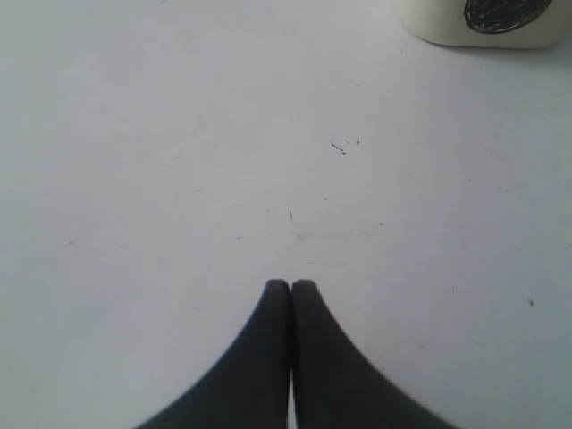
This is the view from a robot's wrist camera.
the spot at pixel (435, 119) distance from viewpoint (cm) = 33.1
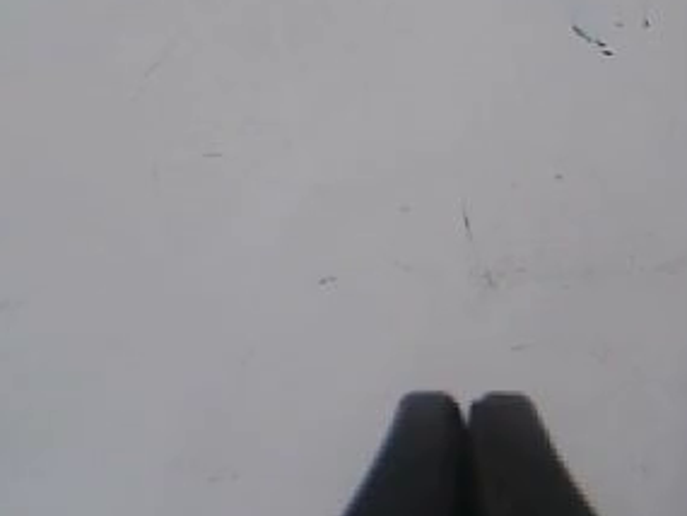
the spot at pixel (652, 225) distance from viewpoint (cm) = 28.9
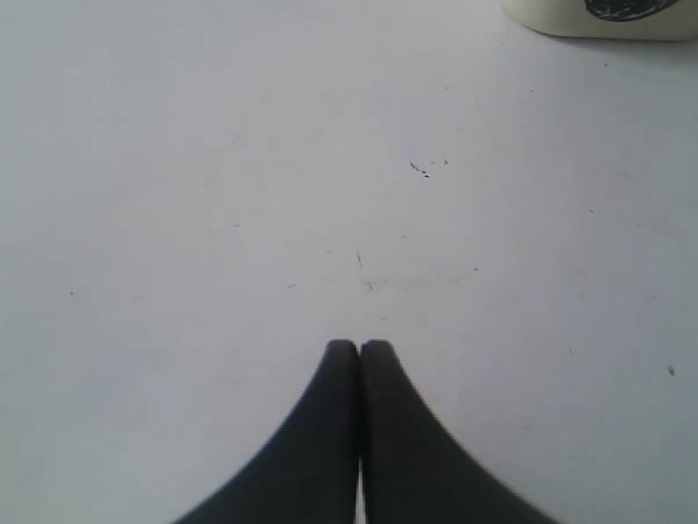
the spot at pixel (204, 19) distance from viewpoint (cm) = 43.0
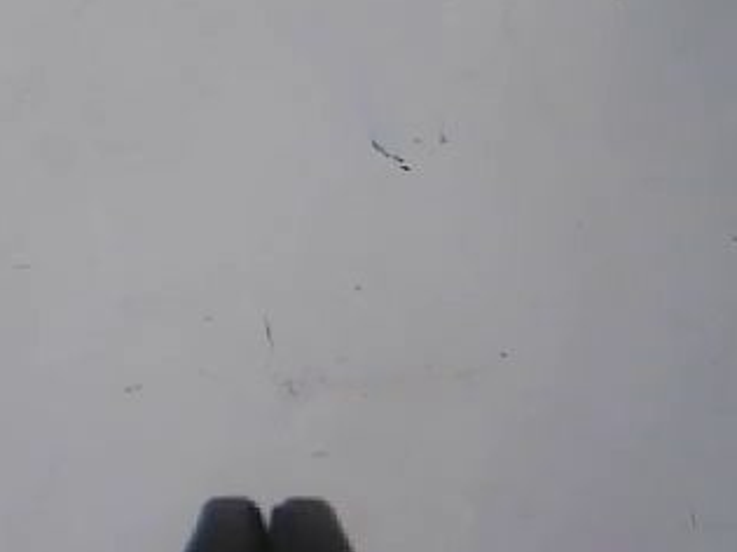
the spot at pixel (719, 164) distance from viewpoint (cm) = 35.6
